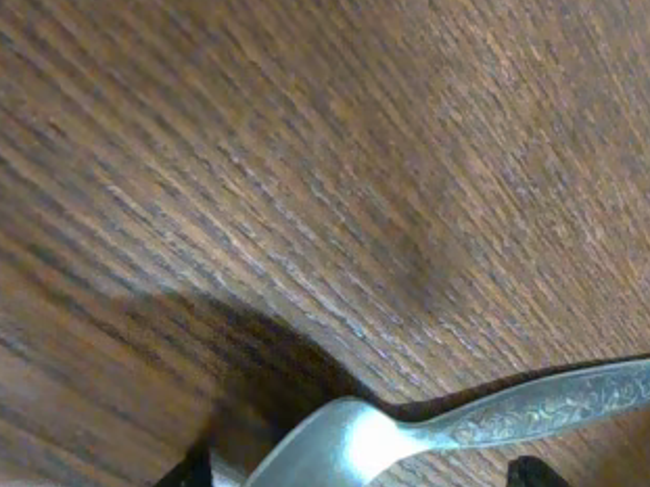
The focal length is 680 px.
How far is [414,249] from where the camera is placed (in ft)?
0.33

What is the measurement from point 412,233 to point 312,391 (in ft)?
0.09

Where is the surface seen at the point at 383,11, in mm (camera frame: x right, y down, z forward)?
(8, -30, 87)

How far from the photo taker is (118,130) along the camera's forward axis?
0.08m

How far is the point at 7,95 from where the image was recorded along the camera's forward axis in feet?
0.24

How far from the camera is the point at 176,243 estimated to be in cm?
8.6

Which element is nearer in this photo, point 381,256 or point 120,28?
point 120,28

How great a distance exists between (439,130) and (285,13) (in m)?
0.03

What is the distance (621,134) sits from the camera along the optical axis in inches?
4.31

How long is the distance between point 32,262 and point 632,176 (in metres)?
0.09

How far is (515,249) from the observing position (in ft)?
0.35

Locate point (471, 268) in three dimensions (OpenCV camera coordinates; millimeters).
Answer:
(23, 4, 106)

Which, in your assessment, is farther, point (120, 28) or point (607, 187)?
point (607, 187)

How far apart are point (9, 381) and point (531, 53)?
0.08m

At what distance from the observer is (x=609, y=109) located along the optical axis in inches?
4.20

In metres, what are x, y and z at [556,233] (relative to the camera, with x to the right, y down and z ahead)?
(0.038, -0.002, 0.110)

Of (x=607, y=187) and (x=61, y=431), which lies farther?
(x=607, y=187)

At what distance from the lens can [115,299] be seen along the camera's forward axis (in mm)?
85

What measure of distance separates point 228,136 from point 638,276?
0.267 feet

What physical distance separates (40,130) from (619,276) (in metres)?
0.10

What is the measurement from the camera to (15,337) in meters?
0.08
